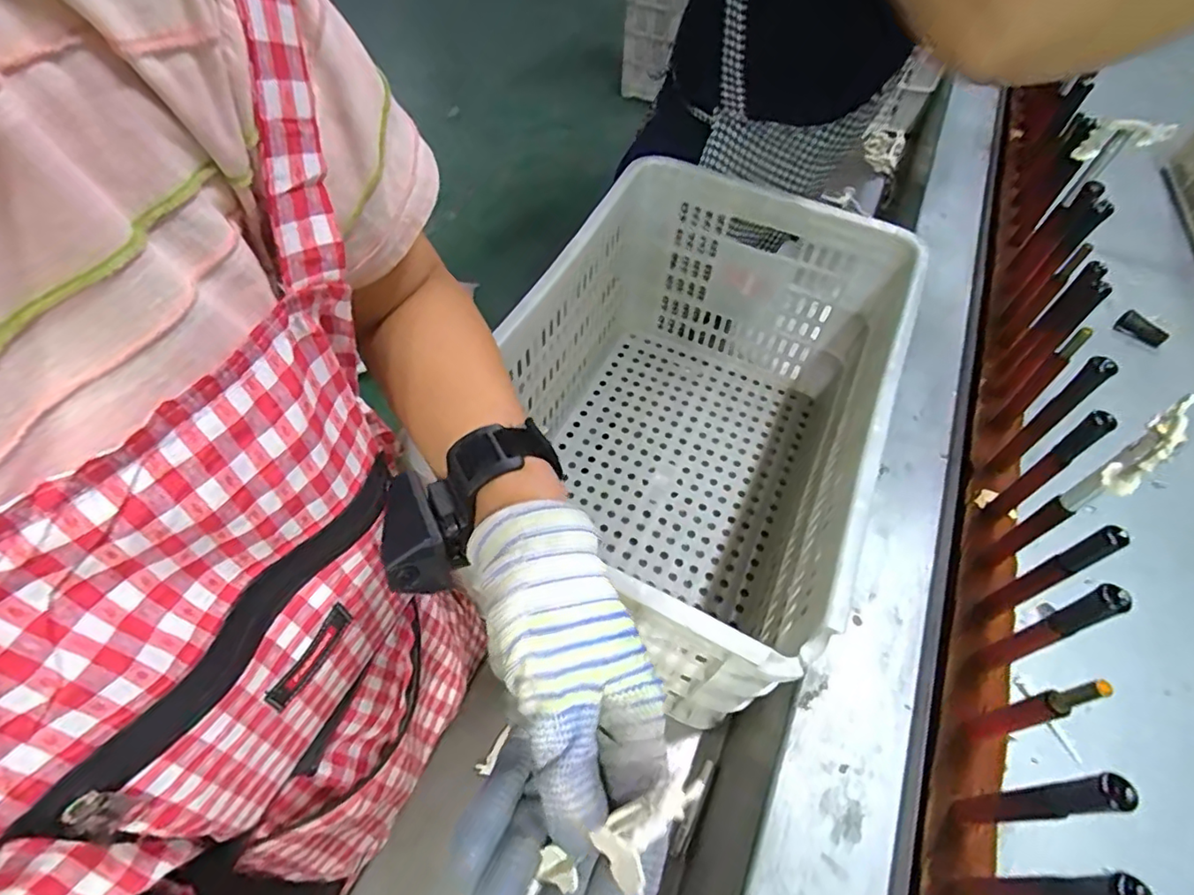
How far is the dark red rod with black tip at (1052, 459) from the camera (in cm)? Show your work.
Endpoints: (985, 515), (1110, 414)
Physical span ≈ 13.4 cm
Span in the image = √((1110 - 985)² + (515 - 414)²) = 161 px
Focal length ≈ 570 px
Distance from the camera = focal length · physical span / span in the image = 570 · 13.4 / 161 = 47.4 cm
